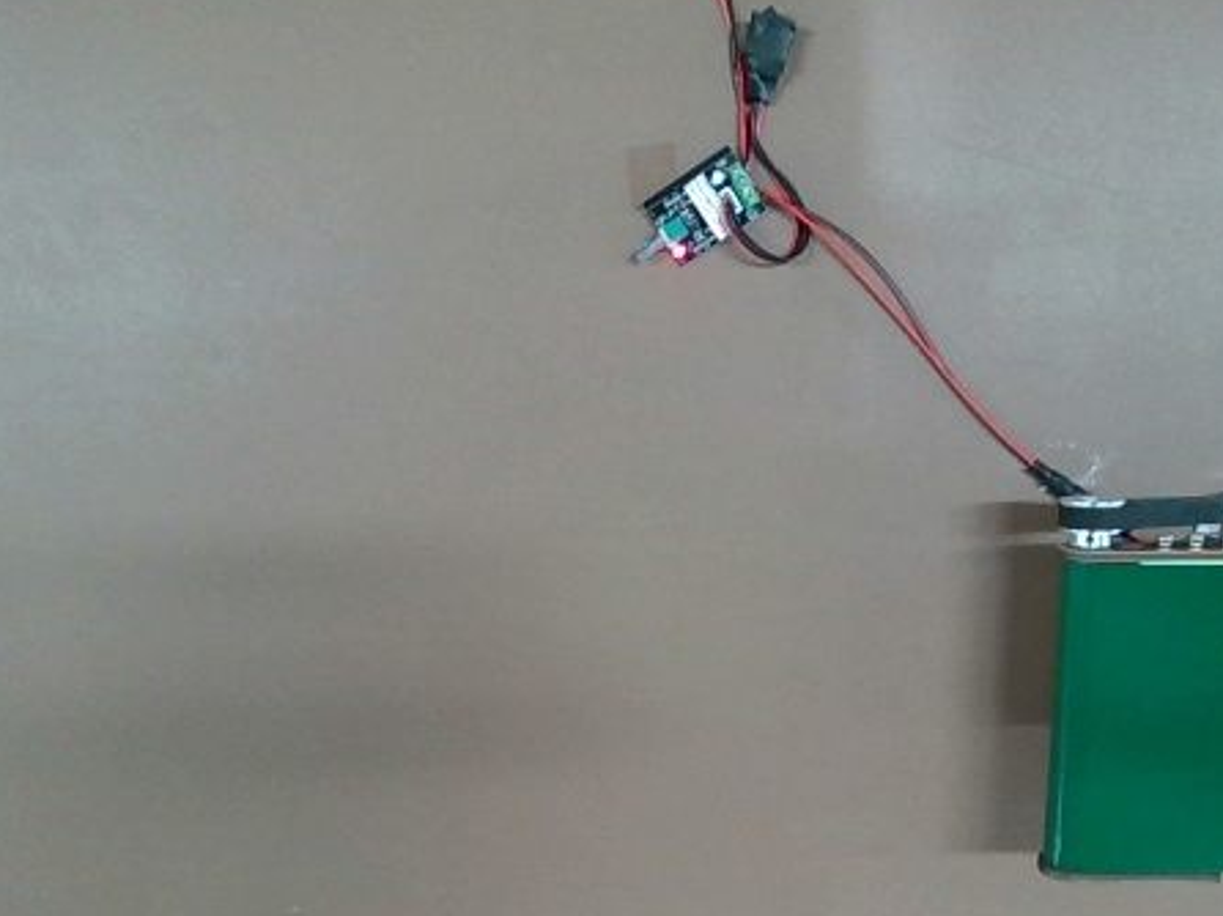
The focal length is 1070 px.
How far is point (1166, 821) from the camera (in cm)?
49.1
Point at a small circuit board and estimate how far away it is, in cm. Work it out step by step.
Location: (714, 198)
Edge pixels: (633, 254), (749, 176)
Size in pixels = sqrt((749 - 633)^2 + (254 - 176)^2) = 140 px
Actual size: about 6.6 cm
Depth = focal length * actual size / size in pixels = 1070 * 6.6 / 140 = 50.4 cm
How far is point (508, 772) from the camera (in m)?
0.575
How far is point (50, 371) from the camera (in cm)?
54.3
